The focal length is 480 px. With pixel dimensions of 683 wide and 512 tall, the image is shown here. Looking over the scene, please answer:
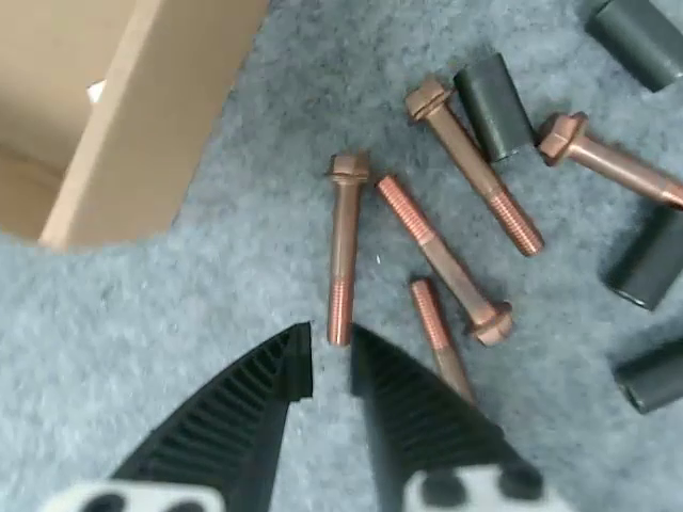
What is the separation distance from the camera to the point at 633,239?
0.181 metres

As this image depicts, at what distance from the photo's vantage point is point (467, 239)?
0.619 feet

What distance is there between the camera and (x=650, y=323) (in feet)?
0.605

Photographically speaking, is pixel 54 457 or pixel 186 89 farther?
pixel 54 457

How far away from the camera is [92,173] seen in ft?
0.436

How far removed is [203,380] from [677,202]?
0.197 meters

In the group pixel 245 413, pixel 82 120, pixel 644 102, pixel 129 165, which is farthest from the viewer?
pixel 82 120

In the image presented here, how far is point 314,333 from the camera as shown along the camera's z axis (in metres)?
0.201

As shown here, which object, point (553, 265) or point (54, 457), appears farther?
point (54, 457)

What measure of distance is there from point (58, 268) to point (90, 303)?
2.1 centimetres

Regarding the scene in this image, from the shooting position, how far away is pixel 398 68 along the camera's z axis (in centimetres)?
18.5

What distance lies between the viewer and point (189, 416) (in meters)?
0.094

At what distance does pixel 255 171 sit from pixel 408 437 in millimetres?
136

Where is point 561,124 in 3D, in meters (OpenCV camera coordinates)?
(0.076, -0.045, 0.165)

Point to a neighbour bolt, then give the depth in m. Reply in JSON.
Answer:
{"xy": [439, 257], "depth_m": 0.181}

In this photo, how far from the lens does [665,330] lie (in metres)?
0.184

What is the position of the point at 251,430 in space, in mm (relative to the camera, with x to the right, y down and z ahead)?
(-17, 33, 91)

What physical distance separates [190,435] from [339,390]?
120 mm
